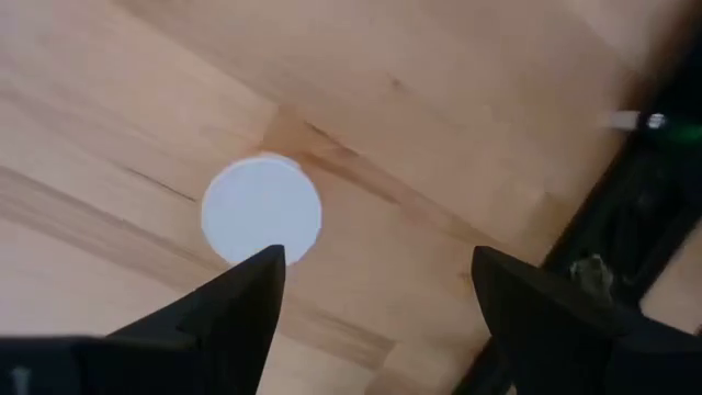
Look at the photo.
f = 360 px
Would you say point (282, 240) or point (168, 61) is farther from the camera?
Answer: point (168, 61)
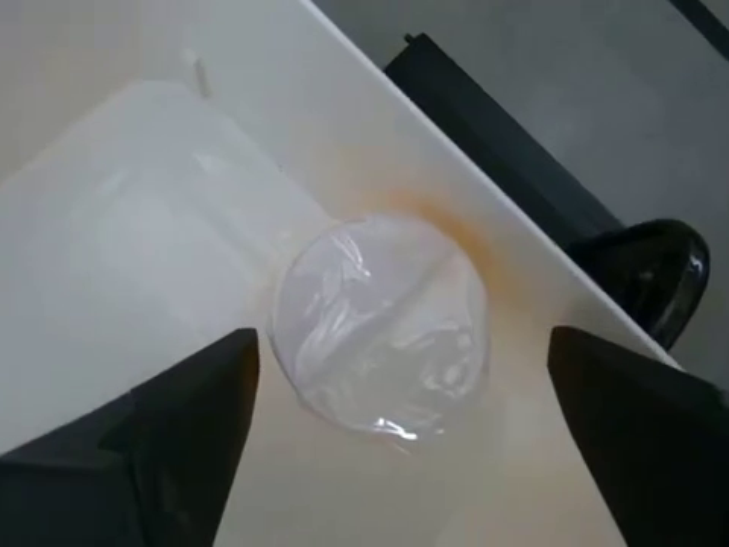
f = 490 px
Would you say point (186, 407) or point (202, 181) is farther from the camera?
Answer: point (202, 181)
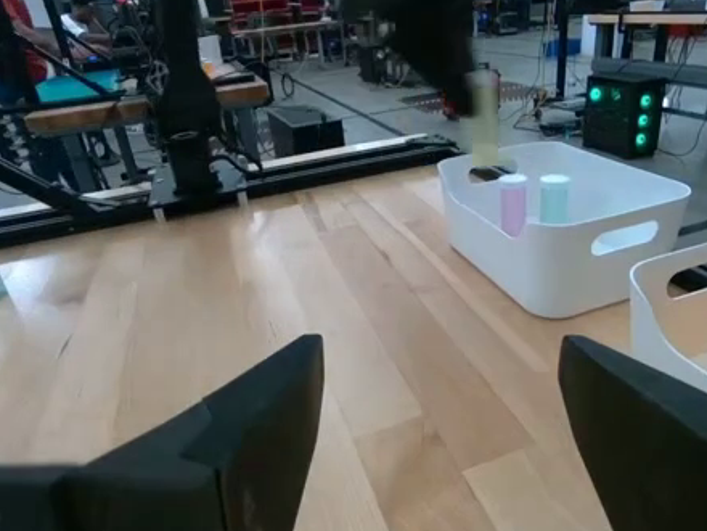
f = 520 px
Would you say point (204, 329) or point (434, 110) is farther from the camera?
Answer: point (434, 110)
